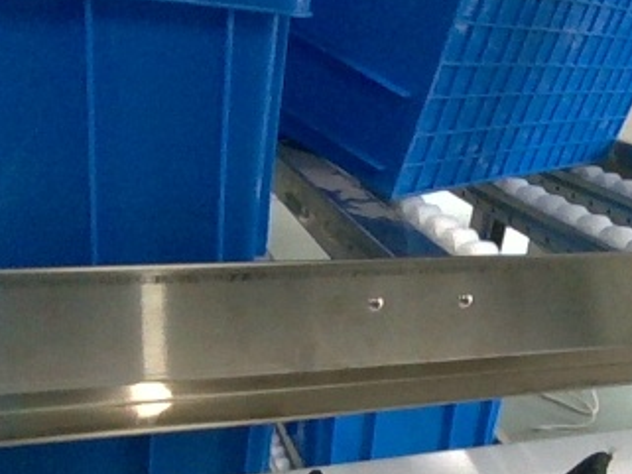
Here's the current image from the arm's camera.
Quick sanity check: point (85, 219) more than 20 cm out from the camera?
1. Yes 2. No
1.
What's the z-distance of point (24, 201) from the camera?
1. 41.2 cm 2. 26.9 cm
1.
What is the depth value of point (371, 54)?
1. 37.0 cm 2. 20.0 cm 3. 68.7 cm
3.
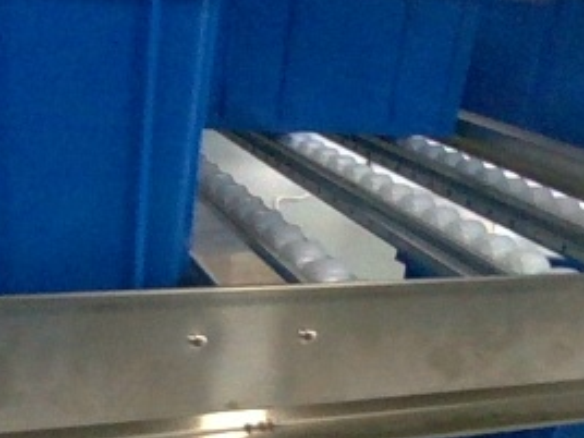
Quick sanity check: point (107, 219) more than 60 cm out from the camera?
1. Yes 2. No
2.
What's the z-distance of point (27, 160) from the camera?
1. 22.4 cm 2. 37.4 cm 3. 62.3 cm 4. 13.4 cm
2.
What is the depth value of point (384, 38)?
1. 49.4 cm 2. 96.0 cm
2.
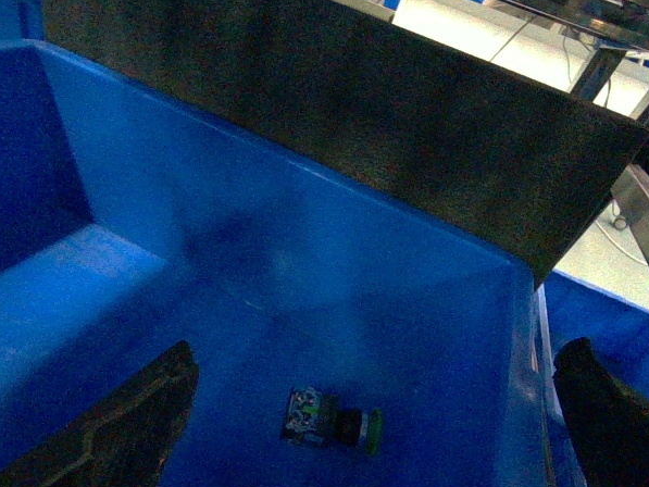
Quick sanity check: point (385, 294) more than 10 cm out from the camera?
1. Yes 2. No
1.
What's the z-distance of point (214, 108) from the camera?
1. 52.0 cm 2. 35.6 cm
2.
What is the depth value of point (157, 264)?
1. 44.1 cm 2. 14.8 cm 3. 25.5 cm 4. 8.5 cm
1.
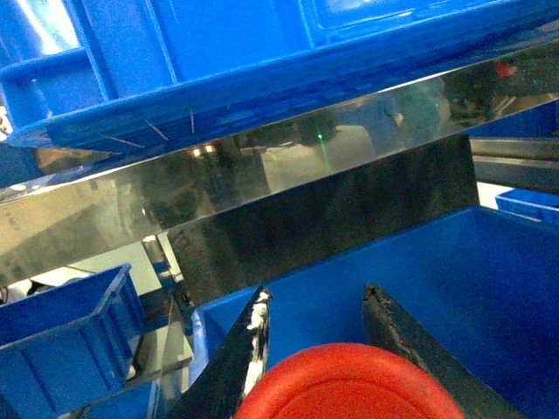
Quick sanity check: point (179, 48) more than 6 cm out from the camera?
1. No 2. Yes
2.
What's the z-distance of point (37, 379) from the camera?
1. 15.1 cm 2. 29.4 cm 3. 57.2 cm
3.
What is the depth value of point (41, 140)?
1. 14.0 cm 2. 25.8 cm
1.
